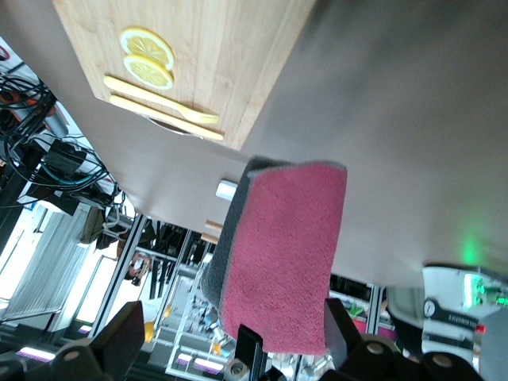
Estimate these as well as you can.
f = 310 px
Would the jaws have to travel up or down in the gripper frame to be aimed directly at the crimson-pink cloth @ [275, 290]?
Down
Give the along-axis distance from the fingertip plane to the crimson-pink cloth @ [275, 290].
9.6 centimeters
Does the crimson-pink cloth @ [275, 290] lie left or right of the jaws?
Right
